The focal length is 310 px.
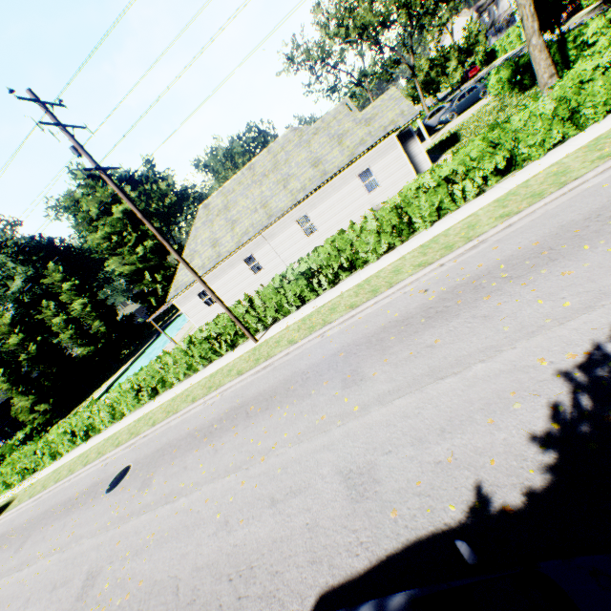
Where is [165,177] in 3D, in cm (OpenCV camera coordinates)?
(-3425, -3144, 7481)

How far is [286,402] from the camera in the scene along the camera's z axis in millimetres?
8672

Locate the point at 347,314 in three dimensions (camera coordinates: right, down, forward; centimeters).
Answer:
(145, 31, 1041)

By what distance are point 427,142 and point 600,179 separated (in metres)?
24.6

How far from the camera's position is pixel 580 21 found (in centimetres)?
2862

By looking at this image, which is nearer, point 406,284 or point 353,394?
point 353,394

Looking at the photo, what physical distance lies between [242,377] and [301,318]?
3.37 metres

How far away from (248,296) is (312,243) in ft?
28.9

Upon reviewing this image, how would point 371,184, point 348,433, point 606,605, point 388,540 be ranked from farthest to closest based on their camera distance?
point 371,184 → point 348,433 → point 388,540 → point 606,605

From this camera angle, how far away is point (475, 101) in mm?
28250

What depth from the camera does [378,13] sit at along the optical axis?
3073 cm

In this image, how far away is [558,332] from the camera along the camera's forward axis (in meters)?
5.15

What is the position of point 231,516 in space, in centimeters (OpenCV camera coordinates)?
(-158, 450, 652)

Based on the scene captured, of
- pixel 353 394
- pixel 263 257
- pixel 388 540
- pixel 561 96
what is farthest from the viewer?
pixel 263 257

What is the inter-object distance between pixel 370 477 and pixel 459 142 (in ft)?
72.1

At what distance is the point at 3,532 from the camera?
15.7 metres

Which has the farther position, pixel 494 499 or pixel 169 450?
pixel 169 450

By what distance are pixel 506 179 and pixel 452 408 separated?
9.71 metres

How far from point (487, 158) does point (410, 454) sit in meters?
10.6

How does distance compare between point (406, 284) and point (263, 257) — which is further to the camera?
point (263, 257)

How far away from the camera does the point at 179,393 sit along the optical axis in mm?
15203

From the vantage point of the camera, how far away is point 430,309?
790cm

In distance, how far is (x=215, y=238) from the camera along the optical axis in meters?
24.0
